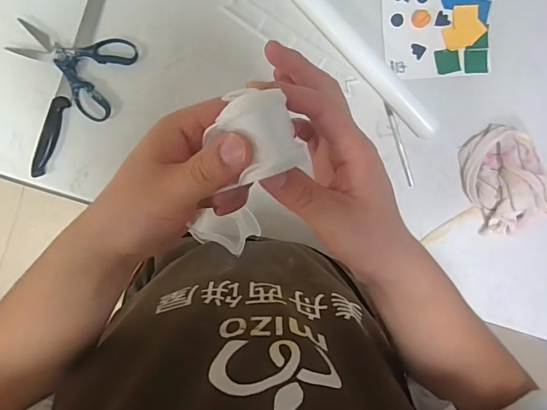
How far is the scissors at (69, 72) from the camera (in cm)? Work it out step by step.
Edge pixels: (5, 48), (106, 98)
True span across the line of sight ≈ 16.7 cm
Span in pixels = √((106 - 5)² + (98 - 48)²) = 113 px
Focal length ≈ 400 px
Depth = focal length × true span / span in pixels = 400 × 16.7 / 113 = 59.1 cm
